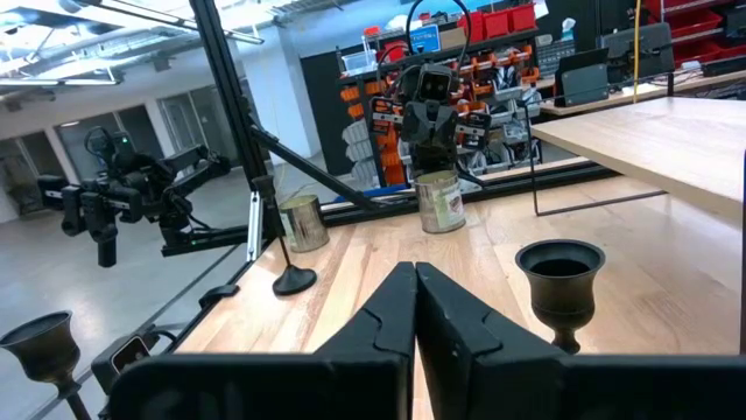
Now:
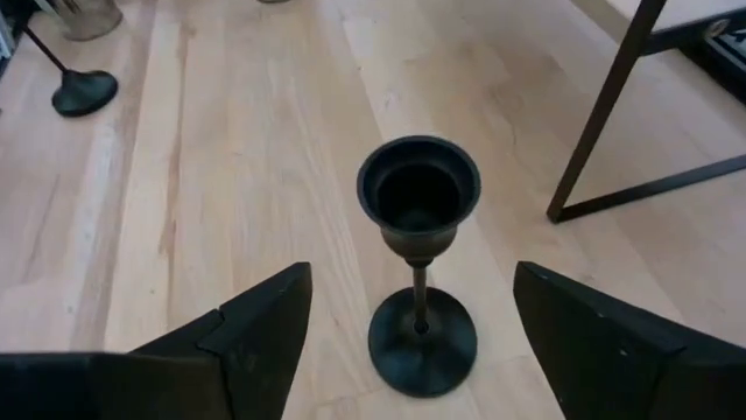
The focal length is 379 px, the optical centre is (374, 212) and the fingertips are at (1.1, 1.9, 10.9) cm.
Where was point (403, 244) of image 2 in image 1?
[549, 292]
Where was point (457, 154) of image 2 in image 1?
[589, 247]
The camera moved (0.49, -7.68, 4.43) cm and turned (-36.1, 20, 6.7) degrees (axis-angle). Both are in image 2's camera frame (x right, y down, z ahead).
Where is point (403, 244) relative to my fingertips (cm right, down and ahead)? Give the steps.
In image 1: (549, 292)
Lens distortion: small
Without the rotation = (549, 292) rotated by (36.1, -20, -6.7) degrees = (403, 30)
Disparity in y = 30 - 244 = -214 px
Pixels from centre = 30 - 212 = -182 px
Depth = (focal length * move down - pixels from centre * move ahead) / disparity = (379 * (-7.68) - (-182) * 4.43) / (-214) = (-2910.72 - (-806.26)) / (-214) = -2104.46 / (-214) = 9.8 cm
Right of the camera = (x - centre x) * depth / focal length = (403 - 374) * 9.8 / 379 = 0.7 cm
Down from the camera = (y - centre y) * depth / focal length = (244 - 212) * 9.8 / 379 = 0.8 cm
From the fingertips = (right, down, depth) - fingertips = (0.7, 0.8, 9.8) - (1.1, 1.9, 10.9) = (-0.4, -1.1, -1.1) cm
Between the fingers? maybe
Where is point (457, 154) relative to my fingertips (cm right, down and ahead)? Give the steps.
In image 1: (589, 247)
Lens distortion: small
Without the rotation = (589, 247) rotated by (36.1, -20, -6.7) degrees = (443, -24)
Disparity in y = -24 - 154 = -178 px
Pixels from centre = -24 - 212 = -236 px
Depth = (focal length * move down - pixels from centre * move ahead) / disparity = (379 * (-7.68) - (-236) * 4.43) / (-178) = (-2910.72 - (-1045.48)) / (-178) = -1865.24 / (-178) = 10.5 cm
Right of the camera = (x - centre x) * depth / focal length = (457 - 374) * 10.5 / 379 = 2.3 cm
Down from the camera = (y - centre y) * depth / focal length = (154 - 212) * 10.5 / 379 = -1.6 cm
From the fingertips = (right, down, depth) - fingertips = (2.3, -1.6, 10.5) - (1.1, 1.9, 10.9) = (1.2, -3.5, -0.4) cm
Between the fingers? no
